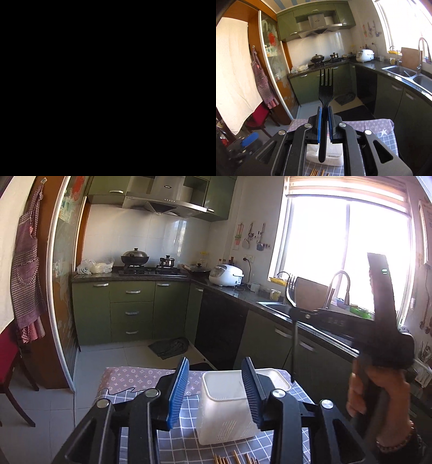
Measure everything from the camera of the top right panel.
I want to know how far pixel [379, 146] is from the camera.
about 4.7 cm
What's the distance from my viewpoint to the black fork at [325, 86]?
about 13.9 cm
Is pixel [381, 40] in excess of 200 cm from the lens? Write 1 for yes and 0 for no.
0
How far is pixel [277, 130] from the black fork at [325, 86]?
about 170.6 cm
